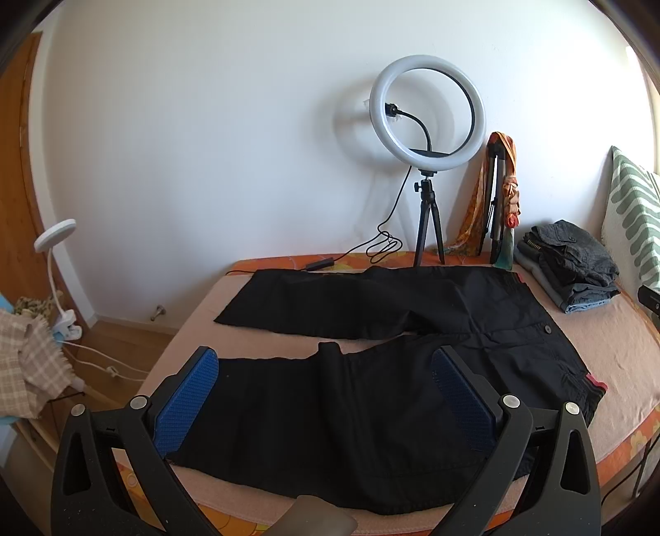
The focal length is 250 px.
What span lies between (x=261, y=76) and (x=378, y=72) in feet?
0.904

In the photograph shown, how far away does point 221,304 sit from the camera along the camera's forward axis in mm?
517

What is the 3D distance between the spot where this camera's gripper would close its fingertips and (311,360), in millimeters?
239

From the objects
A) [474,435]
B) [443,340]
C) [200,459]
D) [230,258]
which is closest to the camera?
[474,435]

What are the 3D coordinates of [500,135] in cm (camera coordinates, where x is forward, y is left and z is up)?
(40.0, -39.3, 31.3)

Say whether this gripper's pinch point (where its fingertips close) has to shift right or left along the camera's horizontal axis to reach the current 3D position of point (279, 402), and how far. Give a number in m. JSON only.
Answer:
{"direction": "left", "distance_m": 0.059}

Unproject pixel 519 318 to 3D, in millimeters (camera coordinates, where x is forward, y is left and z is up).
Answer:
(350, -347, -78)

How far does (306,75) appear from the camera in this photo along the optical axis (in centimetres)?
45.0

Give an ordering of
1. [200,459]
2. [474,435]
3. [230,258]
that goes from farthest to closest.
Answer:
[230,258], [200,459], [474,435]

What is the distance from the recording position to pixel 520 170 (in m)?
0.476

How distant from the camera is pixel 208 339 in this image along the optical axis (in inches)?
16.55

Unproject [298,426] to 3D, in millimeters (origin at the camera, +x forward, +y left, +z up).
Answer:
(258, 32, -178)

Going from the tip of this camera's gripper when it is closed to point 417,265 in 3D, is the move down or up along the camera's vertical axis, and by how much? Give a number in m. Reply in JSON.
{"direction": "up", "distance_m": 0.056}

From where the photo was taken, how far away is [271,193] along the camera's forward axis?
0.612 metres

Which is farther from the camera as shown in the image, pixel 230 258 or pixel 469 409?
pixel 230 258

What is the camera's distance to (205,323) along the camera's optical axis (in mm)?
466

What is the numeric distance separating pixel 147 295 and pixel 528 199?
1.392 meters

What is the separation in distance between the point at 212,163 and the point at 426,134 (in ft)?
1.748

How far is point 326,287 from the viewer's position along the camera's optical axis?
1.554 ft

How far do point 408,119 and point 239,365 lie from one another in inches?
23.71

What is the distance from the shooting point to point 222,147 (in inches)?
21.99

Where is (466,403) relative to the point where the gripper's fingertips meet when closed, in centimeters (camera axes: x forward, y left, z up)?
(-5.7, -5.2, -1.2)

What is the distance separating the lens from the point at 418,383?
0.959 ft

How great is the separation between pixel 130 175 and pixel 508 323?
1.095 metres

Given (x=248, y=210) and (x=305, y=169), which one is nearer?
(x=305, y=169)

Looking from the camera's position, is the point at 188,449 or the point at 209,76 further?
the point at 209,76

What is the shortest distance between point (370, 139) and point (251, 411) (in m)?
0.577
